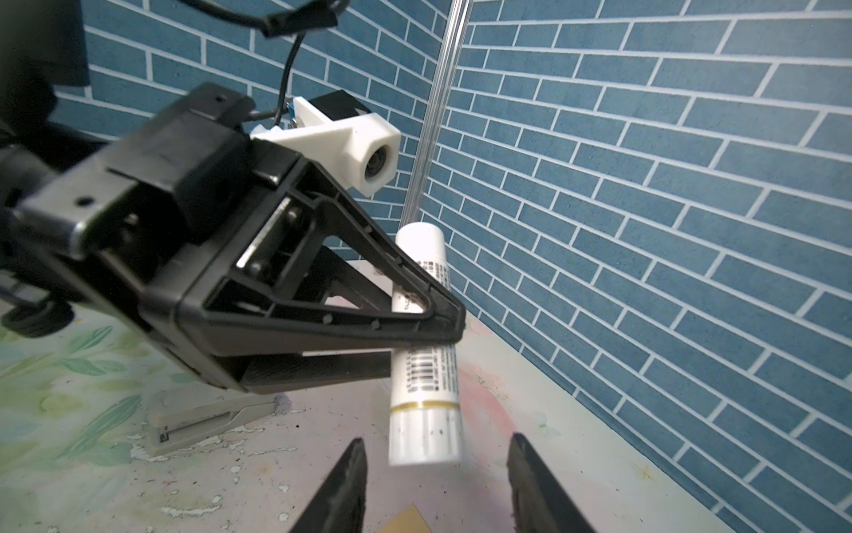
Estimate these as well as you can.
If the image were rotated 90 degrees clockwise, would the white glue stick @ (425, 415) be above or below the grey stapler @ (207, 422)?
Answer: below
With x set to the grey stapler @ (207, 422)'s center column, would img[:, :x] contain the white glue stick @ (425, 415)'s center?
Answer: no
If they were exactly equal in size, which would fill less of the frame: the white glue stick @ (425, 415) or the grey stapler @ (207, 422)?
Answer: the grey stapler
